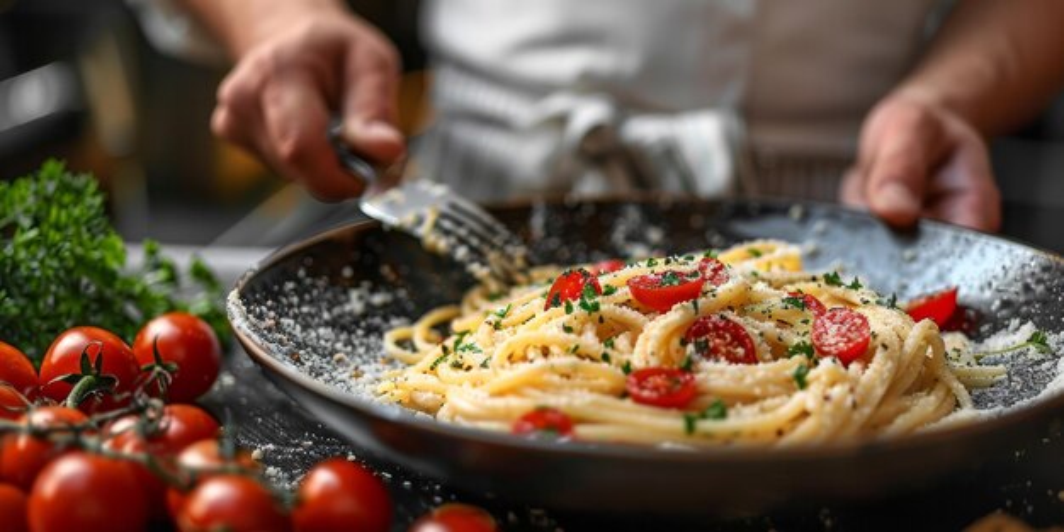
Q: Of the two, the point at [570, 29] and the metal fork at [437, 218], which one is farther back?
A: The point at [570, 29]
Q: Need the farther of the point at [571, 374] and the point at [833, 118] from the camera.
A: The point at [833, 118]
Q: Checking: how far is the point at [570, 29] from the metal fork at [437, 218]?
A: 20.3 centimeters
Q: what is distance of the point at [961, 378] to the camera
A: 58.8 centimeters
